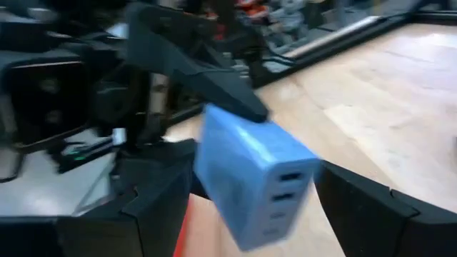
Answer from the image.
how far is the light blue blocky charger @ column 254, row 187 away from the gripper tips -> 2.7 cm
